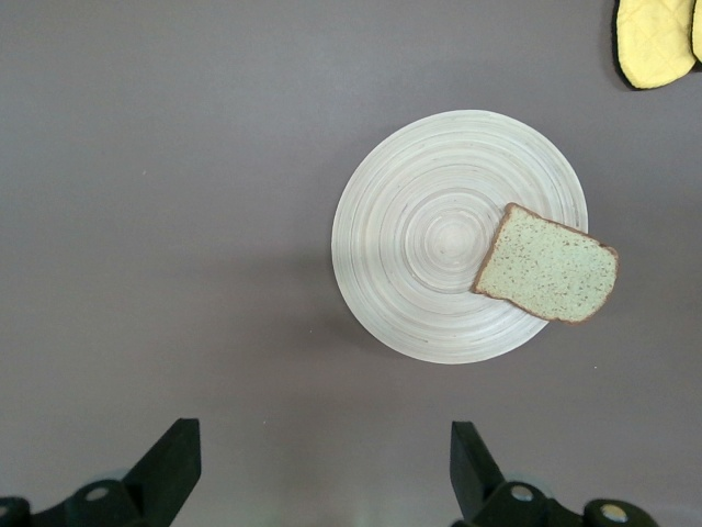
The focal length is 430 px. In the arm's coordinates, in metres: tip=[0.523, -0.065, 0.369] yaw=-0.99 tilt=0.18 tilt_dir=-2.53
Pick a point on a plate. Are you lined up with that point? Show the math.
Plate: at (420, 211)
Going straight down, the gripper lands at: (343, 241)
Offset right in the image ≈ 0.094 m
Offset up in the image ≈ 0.032 m
Image right, in the arm's axes = (cos(yaw), sin(yaw)) = (cos(-0.99), sin(-0.99)) = (0.549, -0.836)
Image up, in the arm's axes = (-sin(yaw), cos(yaw)) = (0.836, 0.549)
Move = offset right × image right + offset up × image up = 0.094 × (0.549, -0.836) + 0.032 × (0.836, 0.549) = (0.078, -0.061) m
Goal = tip + move = (0.523, -0.065) + (0.078, -0.061) = (0.601, -0.126) m
Distance to move = √(0.078² + (-0.061)²) = 0.099 m
Lined up (within 0.02 m)? 0.099 ≥ 0.02, so no
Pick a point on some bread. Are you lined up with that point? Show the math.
Bread: at (544, 266)
Going straight down, the gripper lands at: (343, 241)
Offset right in the image ≈ 0.232 m
Offset up in the image ≈ -0.028 m
Image right, in the arm's axes = (cos(yaw), sin(yaw)) = (cos(-0.99), sin(-0.99)) = (0.549, -0.836)
Image up, in the arm's axes = (-sin(yaw), cos(yaw)) = (0.836, 0.549)
Move = offset right × image right + offset up × image up = 0.232 × (0.549, -0.836) + (-0.028) × (0.836, 0.549) = (0.104, -0.209) m
Goal = tip + move = (0.523, -0.065) + (0.104, -0.209) = (0.627, -0.274) m
Distance to move = √(0.104² + (-0.209)²) = 0.233 m
Lined up (within 0.02 m)? 0.233 ≥ 0.02, so no
